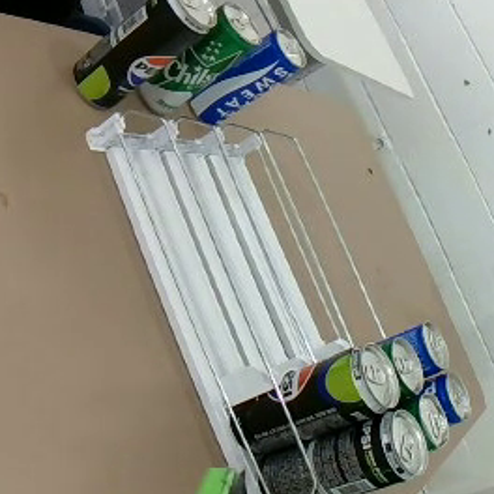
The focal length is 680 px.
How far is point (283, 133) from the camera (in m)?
0.901
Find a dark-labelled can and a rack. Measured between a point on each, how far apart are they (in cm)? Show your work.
Dark-labelled can: pixel (380, 453), depth ≈ 48.8 cm
Rack: pixel (199, 184), depth ≈ 67.3 cm
Offset across the image ≈ 27.8 cm
Depth offset = 67.3 - 48.8 = 18.5 cm
Distance = √(offset across the image² + depth offset²) = √(27.8² + 18.5²) = 33.4 cm
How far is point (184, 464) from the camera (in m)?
0.505
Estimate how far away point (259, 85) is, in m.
0.714
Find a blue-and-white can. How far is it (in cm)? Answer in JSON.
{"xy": [451, 393], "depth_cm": 64.2}
